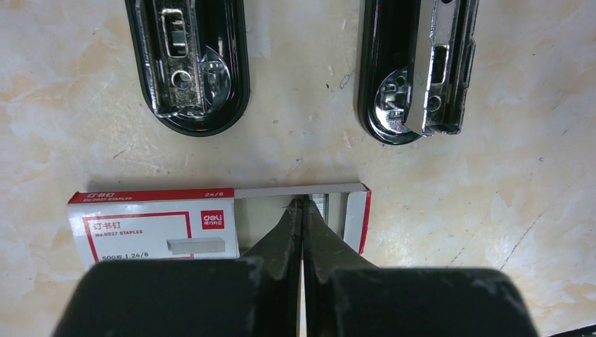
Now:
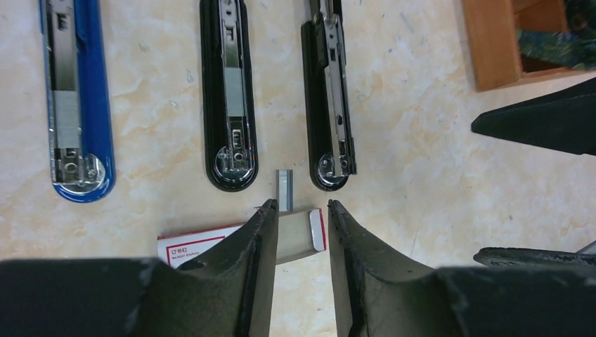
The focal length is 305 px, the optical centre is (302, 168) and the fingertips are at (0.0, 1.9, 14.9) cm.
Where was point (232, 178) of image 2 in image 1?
[197, 114]
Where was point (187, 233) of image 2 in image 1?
[122, 199]
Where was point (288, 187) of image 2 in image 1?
[312, 131]
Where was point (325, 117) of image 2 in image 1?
out of view
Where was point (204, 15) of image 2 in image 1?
out of view
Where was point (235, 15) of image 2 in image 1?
out of view
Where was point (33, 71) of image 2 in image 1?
out of view
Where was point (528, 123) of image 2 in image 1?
out of view
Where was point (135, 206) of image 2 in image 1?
[30, 150]
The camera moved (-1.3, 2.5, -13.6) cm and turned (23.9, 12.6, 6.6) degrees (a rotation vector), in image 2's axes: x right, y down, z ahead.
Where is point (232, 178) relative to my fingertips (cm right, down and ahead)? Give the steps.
Same point in image 1: (197, 114)
Lens distortion: small
Corrected for the turn = (197, 114) rotated by (-23.9, -12.6, -6.6) degrees = (111, 264)
Disparity in x = 111 - 232 = -121 px
Pixels from centre = 111 - 302 = -191 px
Depth = (focal length * move right - pixels from centre * move ahead) / disparity = (305 * (-1.3) - (-191) * (-13.6)) / (-121) = (-396.5 - 2597.6) / (-121) = -2994.1 / (-121) = 24.7 cm
Right of the camera = (x - centre x) * depth / focal length = (232 - 302) * 24.7 / 305 = -5.7 cm
Down from the camera = (y - centre y) * depth / focal length = (178 - 168) * 24.7 / 305 = 0.8 cm
From the fingertips = (right, down, depth) - fingertips = (-5.7, 0.8, 24.7) - (0.0, 1.9, 14.9) = (-5.7, -1.1, 9.8) cm
Between the fingers? no
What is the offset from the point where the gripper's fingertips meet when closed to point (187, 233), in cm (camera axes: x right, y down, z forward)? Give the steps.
Same point in image 1: (122, 199)
Lens distortion: small
Corrected for the turn = (122, 199) rotated by (-23.9, -12.6, -6.6) degrees = (-16, 401)
Disparity in x = -16 - 187 = -203 px
Pixels from centre = -16 - 302 = -318 px
Depth = (focal length * move right - pixels from centre * move ahead) / disparity = (305 * (-1.3) - (-318) * (-13.6)) / (-203) = (-396.5 - 4324.8) / (-203) = -4721.3 / (-203) = 23.3 cm
Right of the camera = (x - centre x) * depth / focal length = (187 - 302) * 23.3 / 305 = -8.8 cm
Down from the camera = (y - centre y) * depth / focal length = (233 - 168) * 23.3 / 305 = 5.0 cm
From the fingertips = (right, down, depth) - fingertips = (-8.8, 5.0, 23.3) - (0.0, 1.9, 14.9) = (-8.8, 3.1, 8.4) cm
Between the fingers? no
